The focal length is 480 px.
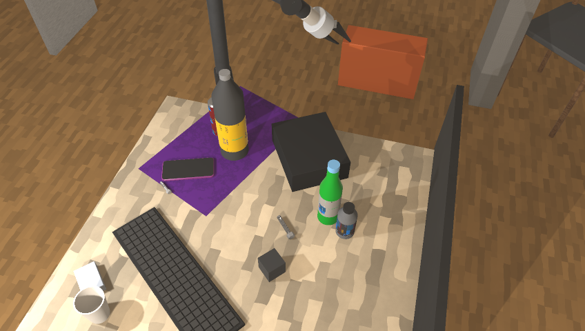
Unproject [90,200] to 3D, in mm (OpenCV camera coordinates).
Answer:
(-957, 165, 2296)

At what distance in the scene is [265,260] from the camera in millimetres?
1219

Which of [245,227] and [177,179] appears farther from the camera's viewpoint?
[177,179]

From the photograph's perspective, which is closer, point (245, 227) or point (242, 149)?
point (245, 227)

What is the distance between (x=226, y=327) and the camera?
3.753ft

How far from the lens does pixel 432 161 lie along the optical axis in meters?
1.492

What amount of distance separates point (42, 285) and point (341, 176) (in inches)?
55.49

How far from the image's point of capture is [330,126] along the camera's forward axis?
4.844 feet

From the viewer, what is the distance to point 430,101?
2.741m

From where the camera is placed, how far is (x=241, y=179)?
4.734ft

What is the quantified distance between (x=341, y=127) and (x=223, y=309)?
62.81 inches

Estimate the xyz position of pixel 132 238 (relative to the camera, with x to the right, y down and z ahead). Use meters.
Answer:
(-0.429, 0.195, 1.295)

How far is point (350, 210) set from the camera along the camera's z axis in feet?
4.048

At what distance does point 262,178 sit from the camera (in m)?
1.445

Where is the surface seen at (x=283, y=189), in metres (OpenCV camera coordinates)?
(-0.027, 0.072, 1.420)

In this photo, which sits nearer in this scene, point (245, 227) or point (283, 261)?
point (283, 261)

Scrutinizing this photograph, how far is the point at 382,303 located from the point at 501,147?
1.635 metres

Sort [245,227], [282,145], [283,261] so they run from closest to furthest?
[283,261] < [245,227] < [282,145]

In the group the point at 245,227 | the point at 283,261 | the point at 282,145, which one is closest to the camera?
the point at 283,261

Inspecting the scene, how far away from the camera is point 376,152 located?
4.971ft

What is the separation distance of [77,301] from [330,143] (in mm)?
783

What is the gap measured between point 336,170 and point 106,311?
64.3 cm

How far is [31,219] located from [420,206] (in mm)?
1783
